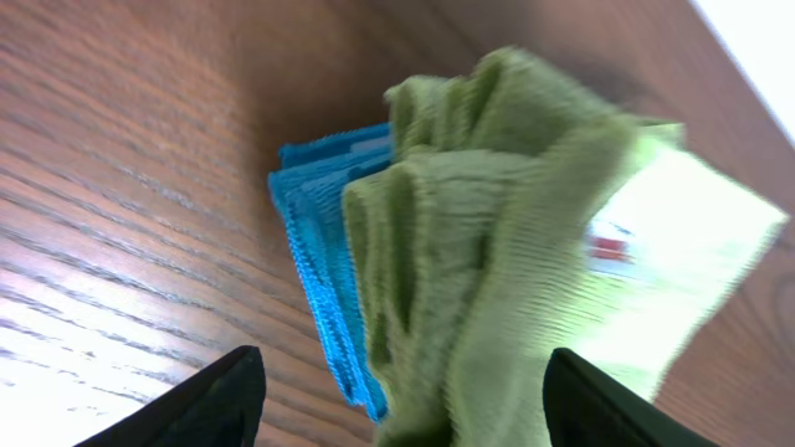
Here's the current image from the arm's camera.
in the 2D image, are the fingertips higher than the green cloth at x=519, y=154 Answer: No.
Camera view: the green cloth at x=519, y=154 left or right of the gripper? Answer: To reach the green cloth at x=519, y=154, the hand has to go right.
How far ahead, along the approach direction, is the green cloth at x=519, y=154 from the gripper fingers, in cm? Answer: Measured along the approach axis, the fingertips are short of the green cloth at x=519, y=154 by 4.4 centimeters.
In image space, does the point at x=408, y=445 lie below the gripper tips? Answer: Yes.
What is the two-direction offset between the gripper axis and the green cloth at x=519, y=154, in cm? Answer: In the gripper's frame, pointing the fingers straight at the green cloth at x=519, y=154 calls for a shift of 3.6 centimeters to the right and 3.8 centimeters up.
